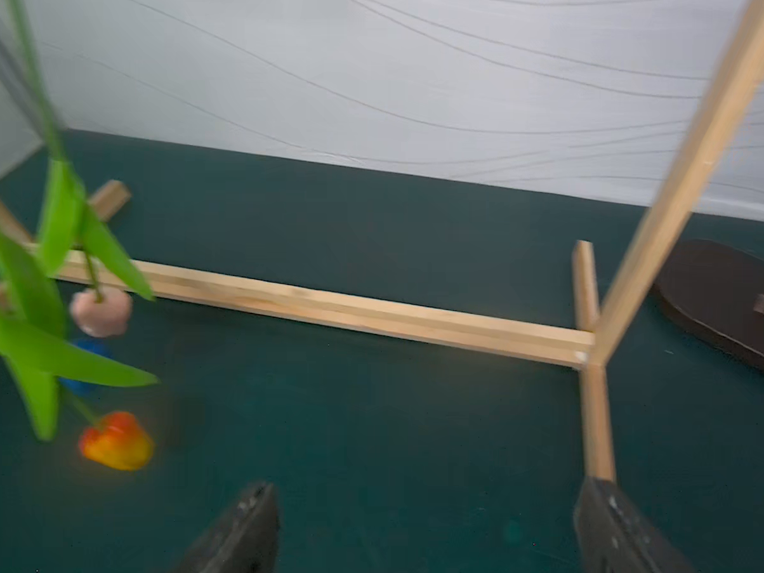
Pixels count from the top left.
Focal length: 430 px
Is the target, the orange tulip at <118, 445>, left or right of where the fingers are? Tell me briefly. Left!
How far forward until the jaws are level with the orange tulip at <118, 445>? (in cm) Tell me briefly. Looks like 17.6 cm.
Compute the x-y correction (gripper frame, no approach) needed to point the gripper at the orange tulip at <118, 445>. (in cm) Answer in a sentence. Move the gripper 23.7 cm to the left and 17.5 cm down.
